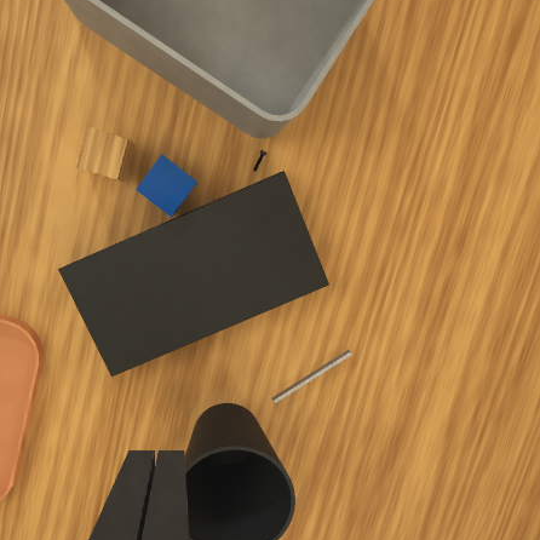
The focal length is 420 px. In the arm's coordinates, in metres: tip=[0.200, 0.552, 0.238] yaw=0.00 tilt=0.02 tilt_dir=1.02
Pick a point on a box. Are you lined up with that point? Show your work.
Box: pixel (195, 274)
Going straight down, the gripper lands at: (191, 269)
Offset right in the picture ≈ 0.003 m
Offset up in the picture ≈ -0.004 m
Picture right, in the arm's axes = (cos(yaw), sin(yaw)) = (cos(0.00), sin(0.00)) = (1.000, 0.000)
Picture up, in the arm's axes = (-sin(yaw), cos(yaw)) = (0.000, 1.000)
Move = offset right × picture right + offset up × picture up = 0.003 × (1.000, 0.000) + (-0.004) × (0.000, 1.000) = (0.003, -0.004) m
New position = tip + move = (0.200, 0.552) + (0.003, -0.004) = (0.203, 0.548) m
Length of the move = √(0.003² + (-0.004)²) = 0.005 m
Lined up (within 0.02 m)? 0.005 < 0.02, so yes
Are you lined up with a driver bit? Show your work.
Driver bit: pixel (311, 375)
Going straight down, the gripper lands at: (191, 269)
Offset right in the picture ≈ 0.108 m
Offset up in the picture ≈ -0.102 m
Picture right, in the arm's axes = (cos(yaw), sin(yaw)) = (cos(0.00), sin(0.00)) = (1.000, 0.000)
Picture up, in the arm's axes = (-sin(yaw), cos(yaw)) = (0.000, 1.000)
Move = offset right × picture right + offset up × picture up = 0.108 × (1.000, 0.000) + (-0.102) × (0.000, 1.000) = (0.108, -0.102) m
New position = tip + move = (0.200, 0.552) + (0.108, -0.102) = (0.308, 0.450) m
Length of the move = √(0.108² + (-0.102)²) = 0.149 m
Lined up (within 0.02 m)? 0.149 ≥ 0.02, so no
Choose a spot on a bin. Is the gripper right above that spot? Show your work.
Bin: pixel (228, 32)
Going straight down, the gripper lands at: (191, 269)
Offset right in the picture ≈ 0.029 m
Offset up in the picture ≈ 0.191 m
Picture right, in the arm's axes = (cos(yaw), sin(yaw)) = (cos(0.00), sin(0.00)) = (1.000, 0.000)
Picture up, in the arm's axes = (-sin(yaw), cos(yaw)) = (0.000, 1.000)
Move = offset right × picture right + offset up × picture up = 0.029 × (1.000, 0.000) + 0.191 × (0.000, 1.000) = (0.029, 0.191) m
New position = tip + move = (0.200, 0.552) + (0.029, 0.191) = (0.229, 0.743) m
Length of the move = √(0.029² + 0.191²) = 0.193 m
Lined up (within 0.02 m)? 0.193 ≥ 0.02, so no
